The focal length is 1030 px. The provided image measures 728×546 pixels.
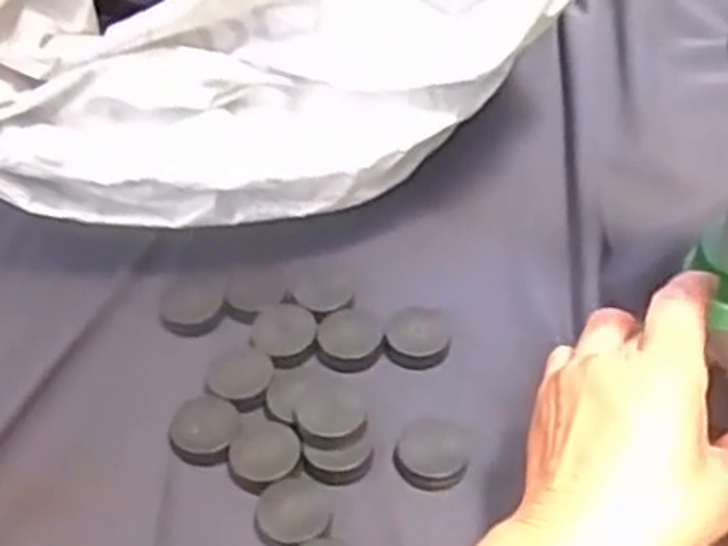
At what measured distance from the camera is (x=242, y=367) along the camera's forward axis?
0.512 m

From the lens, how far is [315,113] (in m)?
0.528

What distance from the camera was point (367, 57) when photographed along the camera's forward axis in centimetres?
52.4

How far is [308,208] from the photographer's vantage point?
1.749 feet

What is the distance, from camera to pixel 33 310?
1.839 ft

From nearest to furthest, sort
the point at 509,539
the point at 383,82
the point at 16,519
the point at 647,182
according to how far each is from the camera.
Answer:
the point at 509,539 < the point at 16,519 < the point at 383,82 < the point at 647,182

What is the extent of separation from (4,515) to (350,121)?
0.831 ft

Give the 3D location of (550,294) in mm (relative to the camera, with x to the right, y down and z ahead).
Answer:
(98, 12, 542)

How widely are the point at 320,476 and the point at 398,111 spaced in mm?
188

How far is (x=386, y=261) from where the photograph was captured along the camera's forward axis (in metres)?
0.556

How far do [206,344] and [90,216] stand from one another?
0.089 meters

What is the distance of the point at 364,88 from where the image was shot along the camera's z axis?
52.3cm

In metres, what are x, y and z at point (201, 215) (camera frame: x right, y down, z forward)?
(-0.083, -0.029, 0.528)

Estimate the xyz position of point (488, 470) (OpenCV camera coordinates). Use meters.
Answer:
(0.058, 0.092, 0.474)

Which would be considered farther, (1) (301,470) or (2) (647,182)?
(2) (647,182)

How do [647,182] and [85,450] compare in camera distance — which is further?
[647,182]

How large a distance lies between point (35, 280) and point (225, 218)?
125 mm

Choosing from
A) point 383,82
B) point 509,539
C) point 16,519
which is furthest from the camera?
point 383,82

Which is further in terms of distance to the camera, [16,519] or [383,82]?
[383,82]

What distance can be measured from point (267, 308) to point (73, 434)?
0.116 metres

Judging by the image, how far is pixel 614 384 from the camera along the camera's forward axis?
0.370 m

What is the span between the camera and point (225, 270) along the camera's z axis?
1.812 ft

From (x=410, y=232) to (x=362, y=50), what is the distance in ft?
0.336
